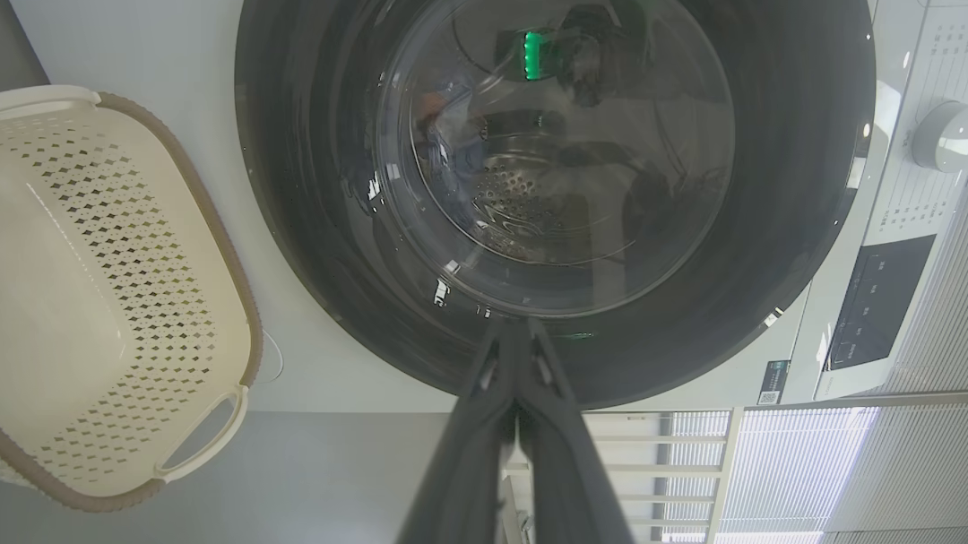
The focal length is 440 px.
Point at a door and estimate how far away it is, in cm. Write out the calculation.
Position in the image: (295, 117)
Endpoints: (250, 173), (848, 173)
Apparent size = 848 − 250 = 598 px
Real size ≈ 45.0 cm
Distance from the camera = focal length × real size / apparent size = 440 × 45.0 / 598 = 33.1 cm
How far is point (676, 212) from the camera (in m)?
0.373
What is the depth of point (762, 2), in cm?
27.6
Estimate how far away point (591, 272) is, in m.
0.410
